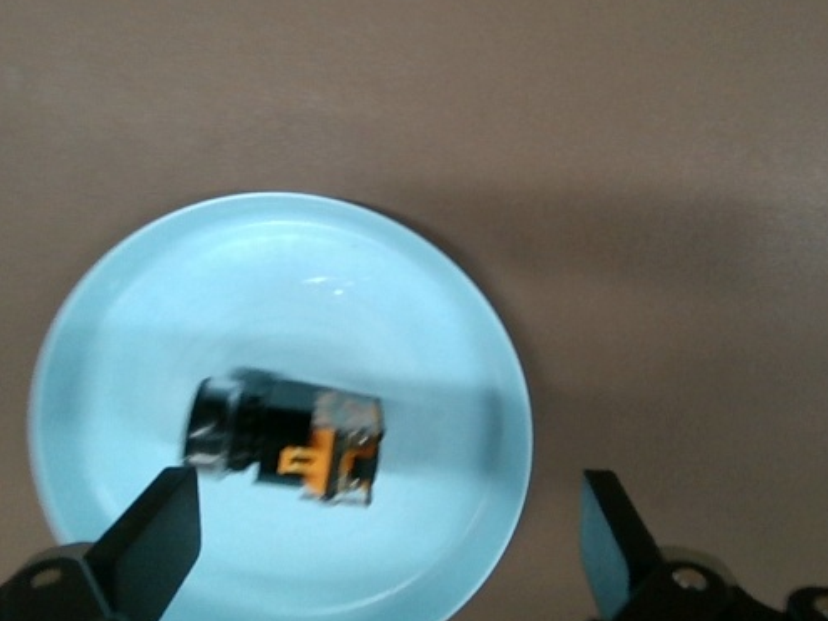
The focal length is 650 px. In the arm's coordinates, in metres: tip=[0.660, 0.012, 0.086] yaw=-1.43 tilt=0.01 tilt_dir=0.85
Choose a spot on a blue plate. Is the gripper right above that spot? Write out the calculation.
Blue plate: pixel (303, 287)
Going straight down, the gripper lands at: (405, 403)
Gap right in the image ≈ -0.038 m
Gap up in the image ≈ 0.047 m
Image right, in the arm's axes = (cos(yaw), sin(yaw)) = (cos(-1.43), sin(-1.43)) = (0.140, -0.990)
Image up, in the arm's axes = (-sin(yaw), cos(yaw)) = (0.990, 0.140)
Move = gap right × image right + gap up × image up = -0.038 × (0.140, -0.990) + 0.047 × (0.990, 0.140) = (0.041, 0.044) m
New position = tip + move = (0.660, 0.012) + (0.041, 0.044) = (0.701, 0.056) m
Distance to move = √(0.041² + 0.044²) = 0.060 m
Lined up (within 0.02 m)? 0.060 ≥ 0.02, so no
